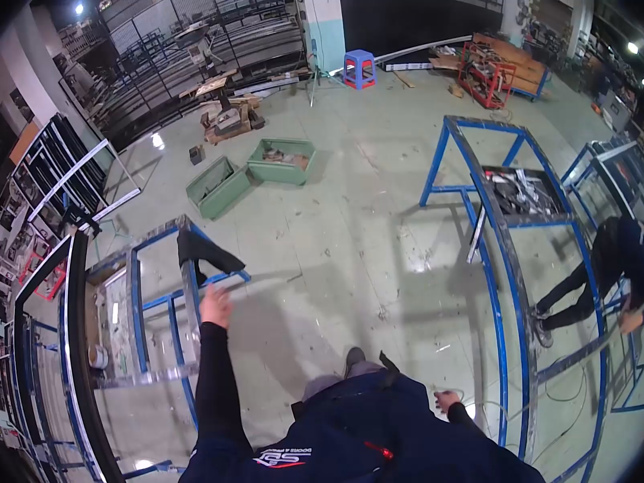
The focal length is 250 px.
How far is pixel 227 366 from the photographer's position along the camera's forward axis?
46.6 cm

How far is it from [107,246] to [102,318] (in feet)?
5.242

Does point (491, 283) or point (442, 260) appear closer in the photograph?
point (491, 283)

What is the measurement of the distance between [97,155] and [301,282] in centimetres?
389.2

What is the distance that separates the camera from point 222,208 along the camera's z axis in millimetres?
1930

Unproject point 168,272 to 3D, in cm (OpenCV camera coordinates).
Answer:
(-128.7, 25.9, 178.9)

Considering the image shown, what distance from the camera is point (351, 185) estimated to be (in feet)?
6.115

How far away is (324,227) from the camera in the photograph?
5.849 feet

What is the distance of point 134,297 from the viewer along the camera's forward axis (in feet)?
2.652

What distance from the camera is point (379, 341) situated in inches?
53.73

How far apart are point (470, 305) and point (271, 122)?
8.313 feet

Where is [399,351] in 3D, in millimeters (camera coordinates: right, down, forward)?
(460, 654, 1316)

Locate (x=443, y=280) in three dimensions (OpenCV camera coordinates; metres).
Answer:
(0.802, 0.261, 1.490)

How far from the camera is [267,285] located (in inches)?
63.46

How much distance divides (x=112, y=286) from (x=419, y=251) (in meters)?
1.876

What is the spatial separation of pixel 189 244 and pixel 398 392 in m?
0.903

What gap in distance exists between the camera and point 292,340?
4.711ft

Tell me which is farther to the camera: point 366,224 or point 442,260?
point 366,224

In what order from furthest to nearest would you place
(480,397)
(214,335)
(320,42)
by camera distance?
(320,42), (480,397), (214,335)

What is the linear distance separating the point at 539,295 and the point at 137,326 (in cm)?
238.5

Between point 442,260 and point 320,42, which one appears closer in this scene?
point 442,260

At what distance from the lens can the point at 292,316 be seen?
1.512m

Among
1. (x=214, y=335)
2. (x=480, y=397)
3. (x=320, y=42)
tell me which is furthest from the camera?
(x=320, y=42)
